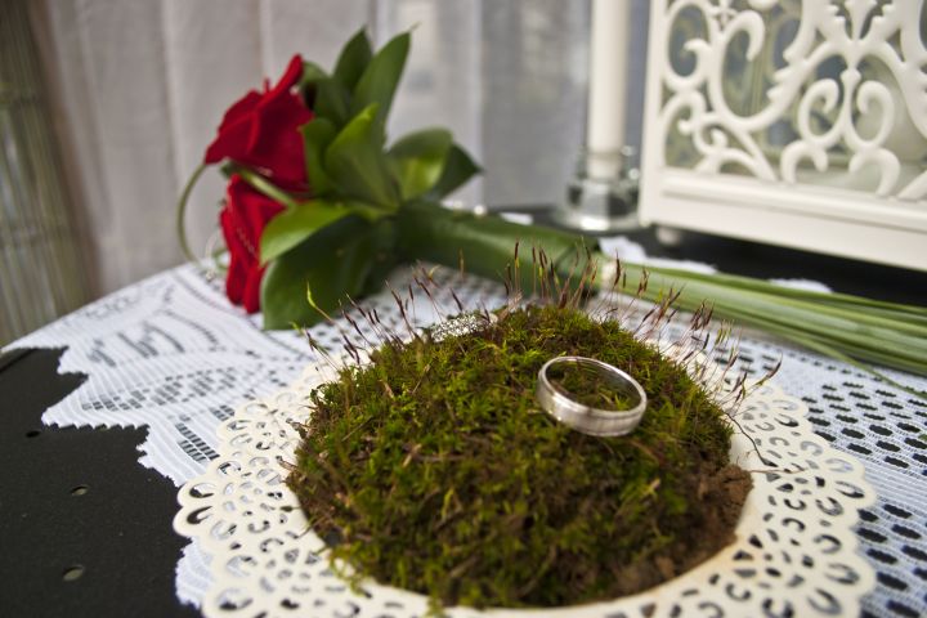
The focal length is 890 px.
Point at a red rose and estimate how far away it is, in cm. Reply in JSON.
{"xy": [245, 240], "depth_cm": 30.9}
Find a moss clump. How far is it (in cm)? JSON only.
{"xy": [513, 469], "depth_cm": 18.3}
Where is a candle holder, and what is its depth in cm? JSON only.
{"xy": [601, 193], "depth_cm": 39.0}
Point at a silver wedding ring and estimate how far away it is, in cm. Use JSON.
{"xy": [585, 412], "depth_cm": 18.4}
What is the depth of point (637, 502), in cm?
18.3
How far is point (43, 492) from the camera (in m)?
0.22
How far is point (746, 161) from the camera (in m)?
0.32
